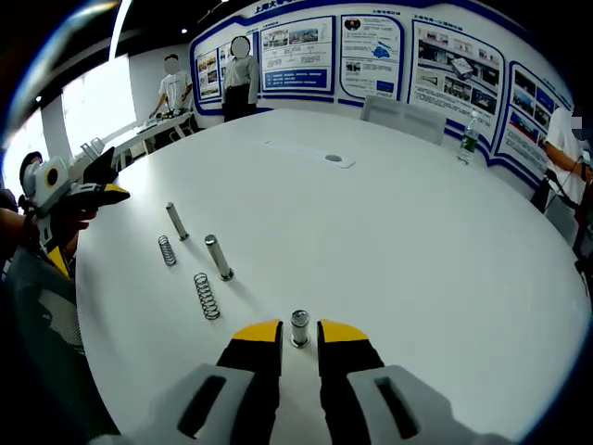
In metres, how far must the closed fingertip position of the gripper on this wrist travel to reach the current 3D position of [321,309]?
0.053

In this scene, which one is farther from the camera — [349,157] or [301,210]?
[349,157]

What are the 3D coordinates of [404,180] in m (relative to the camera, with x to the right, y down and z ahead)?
(0.224, -0.105, 0.369)

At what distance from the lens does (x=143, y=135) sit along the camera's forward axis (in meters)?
1.320

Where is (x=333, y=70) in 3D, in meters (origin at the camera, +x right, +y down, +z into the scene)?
(0.361, -1.732, 1.601)

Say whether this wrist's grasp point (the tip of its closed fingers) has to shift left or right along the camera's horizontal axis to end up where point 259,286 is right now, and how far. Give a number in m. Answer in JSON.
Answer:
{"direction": "left", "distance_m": 0.045}

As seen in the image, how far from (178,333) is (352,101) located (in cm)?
228.6

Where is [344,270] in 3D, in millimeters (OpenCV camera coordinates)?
(48, 44, 207)

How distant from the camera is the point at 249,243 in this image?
23.7 cm

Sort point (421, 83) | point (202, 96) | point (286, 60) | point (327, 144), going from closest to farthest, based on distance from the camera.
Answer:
point (327, 144) → point (421, 83) → point (286, 60) → point (202, 96)

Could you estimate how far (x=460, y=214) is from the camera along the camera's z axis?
0.940 ft

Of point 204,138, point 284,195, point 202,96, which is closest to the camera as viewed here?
point 284,195

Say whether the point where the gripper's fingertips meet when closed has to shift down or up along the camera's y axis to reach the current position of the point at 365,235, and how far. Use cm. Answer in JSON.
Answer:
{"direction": "up", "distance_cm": 5.5}

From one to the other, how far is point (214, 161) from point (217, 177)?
0.325 feet

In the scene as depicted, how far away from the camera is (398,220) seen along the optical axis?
0.888ft

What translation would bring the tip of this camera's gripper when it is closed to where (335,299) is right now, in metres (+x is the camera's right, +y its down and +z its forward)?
(0.031, 0.007, 0.056)

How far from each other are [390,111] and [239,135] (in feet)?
2.290

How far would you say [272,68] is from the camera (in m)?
1.972

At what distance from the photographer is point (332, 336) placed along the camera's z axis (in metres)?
0.084

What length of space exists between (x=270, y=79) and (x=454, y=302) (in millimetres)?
2997

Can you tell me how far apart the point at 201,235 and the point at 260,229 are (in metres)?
0.085

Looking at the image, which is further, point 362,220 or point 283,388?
point 362,220

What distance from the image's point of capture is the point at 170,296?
0.175 m

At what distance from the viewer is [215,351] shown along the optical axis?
138 mm

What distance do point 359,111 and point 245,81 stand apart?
4.167ft

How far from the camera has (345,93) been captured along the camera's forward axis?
1.719 meters

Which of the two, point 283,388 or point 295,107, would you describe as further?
point 295,107
